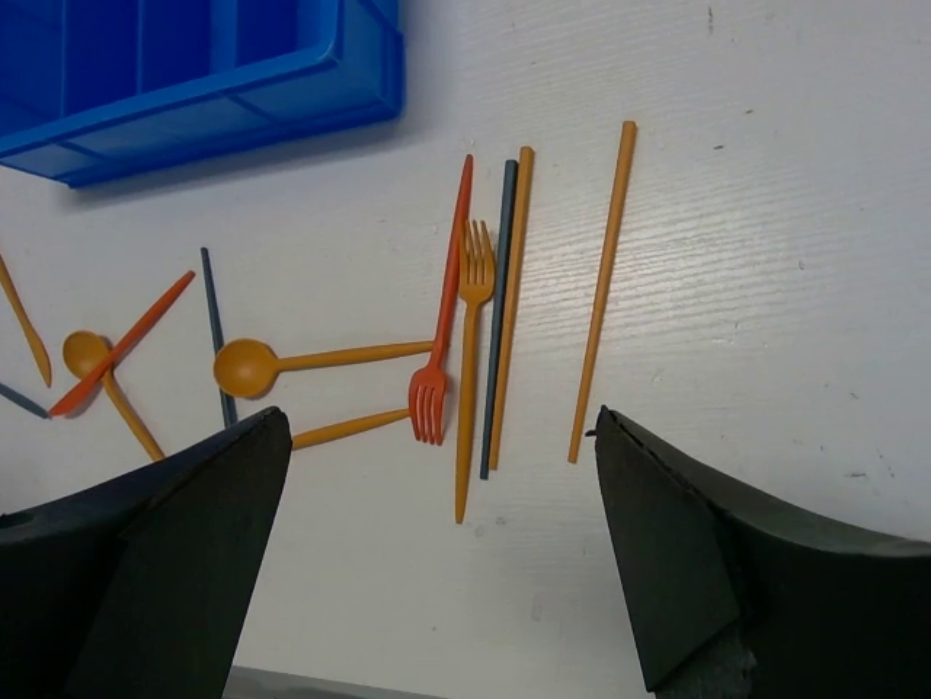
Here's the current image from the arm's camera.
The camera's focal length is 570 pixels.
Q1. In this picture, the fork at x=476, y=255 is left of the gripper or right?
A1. Right.

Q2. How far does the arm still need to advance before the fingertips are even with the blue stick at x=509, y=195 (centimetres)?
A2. 20.1 centimetres.

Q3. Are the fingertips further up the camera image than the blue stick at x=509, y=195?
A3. No.

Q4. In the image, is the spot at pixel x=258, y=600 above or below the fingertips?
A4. Below.

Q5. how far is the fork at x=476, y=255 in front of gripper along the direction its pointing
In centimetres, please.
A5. 18.0 centimetres.

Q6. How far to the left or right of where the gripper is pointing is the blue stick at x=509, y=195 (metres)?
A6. Right 0.030 metres.

